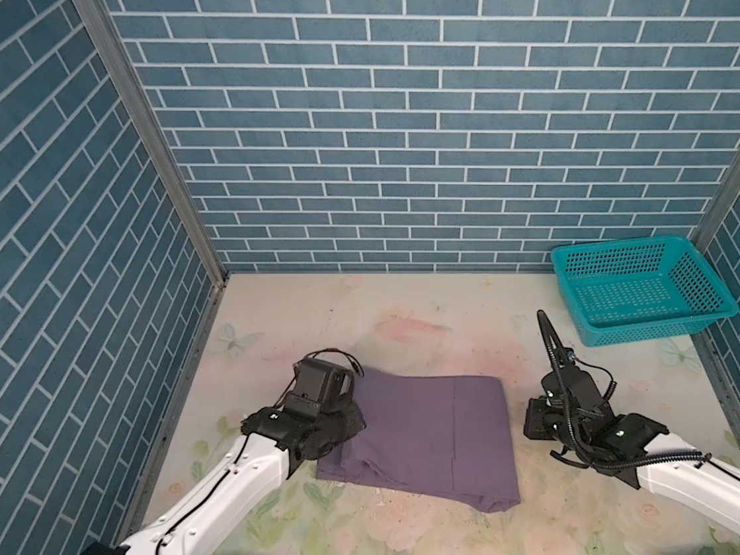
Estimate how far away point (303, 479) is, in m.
0.899
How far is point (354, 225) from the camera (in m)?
1.162
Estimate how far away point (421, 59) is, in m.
0.863
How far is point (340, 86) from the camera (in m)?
0.905
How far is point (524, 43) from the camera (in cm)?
84.5
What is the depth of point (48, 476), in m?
0.708
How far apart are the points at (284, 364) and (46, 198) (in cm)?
51.3
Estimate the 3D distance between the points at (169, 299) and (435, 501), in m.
0.705
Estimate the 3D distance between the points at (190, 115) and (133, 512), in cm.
76.2
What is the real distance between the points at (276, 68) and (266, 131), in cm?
13.1
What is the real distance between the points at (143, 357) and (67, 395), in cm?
20.6
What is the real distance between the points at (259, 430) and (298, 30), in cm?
67.4
